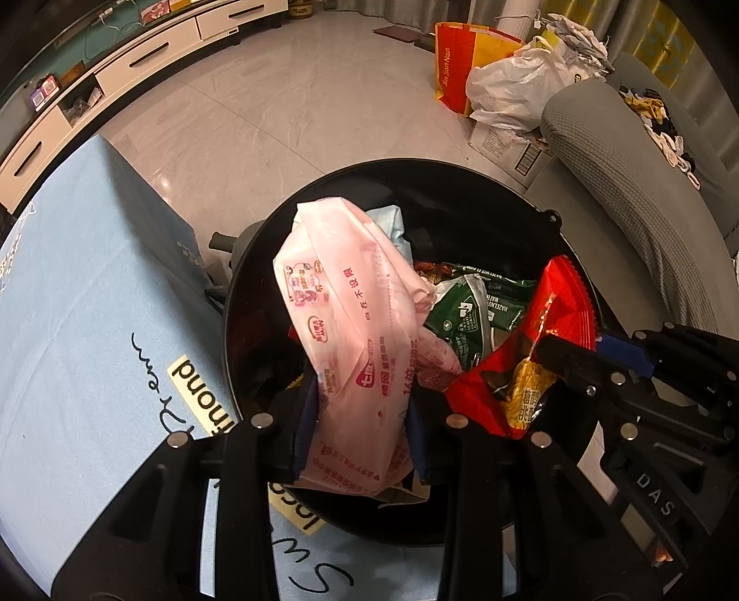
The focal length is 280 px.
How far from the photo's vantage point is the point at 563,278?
4.01 inches

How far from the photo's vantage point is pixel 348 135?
2.496ft

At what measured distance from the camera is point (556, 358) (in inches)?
3.70

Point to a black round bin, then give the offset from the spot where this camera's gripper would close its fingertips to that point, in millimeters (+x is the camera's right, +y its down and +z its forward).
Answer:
[416, 169], offset (39, -120, 43)

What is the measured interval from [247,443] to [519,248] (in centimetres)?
20.7

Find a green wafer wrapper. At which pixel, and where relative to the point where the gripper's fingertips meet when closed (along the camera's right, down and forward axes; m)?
(467, 310), offset (0.087, -0.024, 0.082)

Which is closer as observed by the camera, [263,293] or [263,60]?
[263,293]

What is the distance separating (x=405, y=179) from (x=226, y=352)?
6.03 inches

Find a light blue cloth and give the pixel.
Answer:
(93, 301)

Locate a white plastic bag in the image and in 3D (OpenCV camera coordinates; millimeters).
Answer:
[508, 83], at (390, -550, 500)

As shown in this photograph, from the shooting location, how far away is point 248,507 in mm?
45

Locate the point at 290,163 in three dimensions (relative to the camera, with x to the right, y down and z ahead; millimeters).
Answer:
(-186, -369, 712)

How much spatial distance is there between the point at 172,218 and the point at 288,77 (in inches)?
37.13

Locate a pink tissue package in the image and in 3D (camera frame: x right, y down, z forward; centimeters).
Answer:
(351,324), at (-0.2, 1.1, 11.1)

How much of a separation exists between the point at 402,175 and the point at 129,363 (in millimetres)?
209

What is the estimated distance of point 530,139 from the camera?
0.602m

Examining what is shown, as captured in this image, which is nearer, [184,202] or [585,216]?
[585,216]

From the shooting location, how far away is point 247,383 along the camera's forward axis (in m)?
0.122

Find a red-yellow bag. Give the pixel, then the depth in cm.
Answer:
[453,65], 69.0 cm

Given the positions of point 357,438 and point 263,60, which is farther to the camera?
point 263,60

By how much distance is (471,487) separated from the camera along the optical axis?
0.170ft

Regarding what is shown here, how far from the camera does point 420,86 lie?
0.903 meters

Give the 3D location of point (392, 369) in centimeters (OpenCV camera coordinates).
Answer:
(1.3, 2.7, 10.5)
